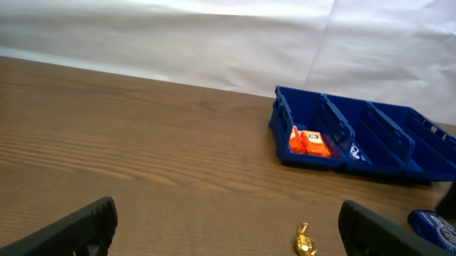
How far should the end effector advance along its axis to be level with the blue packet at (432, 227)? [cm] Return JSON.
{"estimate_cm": 14.8}
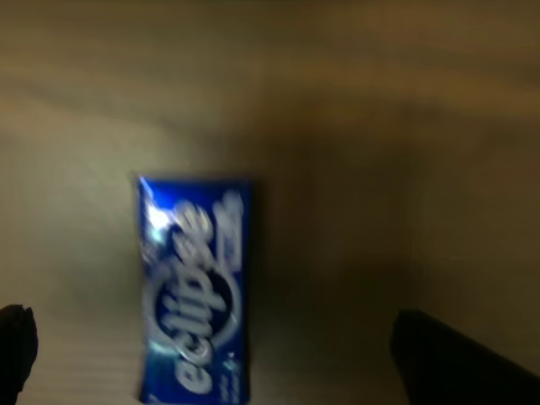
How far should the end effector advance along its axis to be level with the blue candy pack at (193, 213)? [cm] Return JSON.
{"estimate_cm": 3.7}
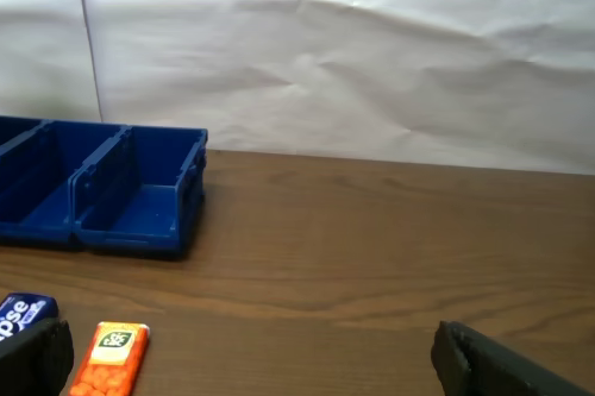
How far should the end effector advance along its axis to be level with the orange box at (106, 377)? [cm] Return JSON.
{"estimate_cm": 9.4}
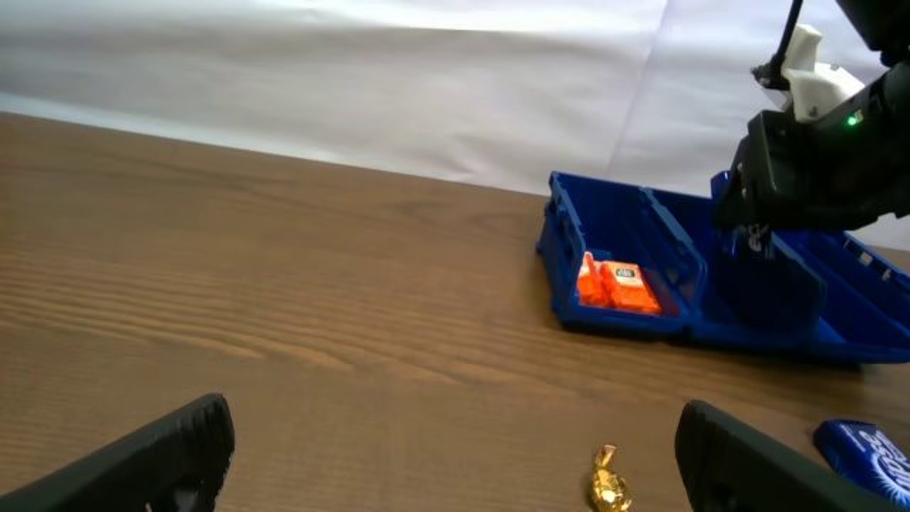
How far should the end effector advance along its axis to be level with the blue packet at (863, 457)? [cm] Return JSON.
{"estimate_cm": 14.7}
